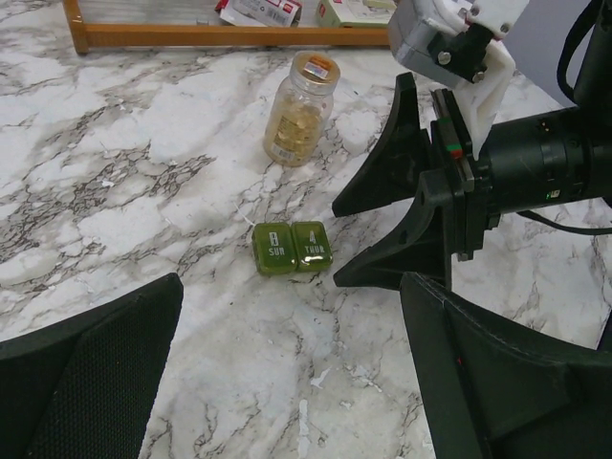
Q1. How wide do my fingers need to spread to hold the yellow pills @ 290,122?
A1. About 4.8 cm, judging by the image.

Q2. Camera distance of the yellow pills @ 290,122?
A2. 31.6 cm from the camera.

Q3. I'm curious how long the yellow pills @ 290,122 is.
A3. Probably 10.1 cm.

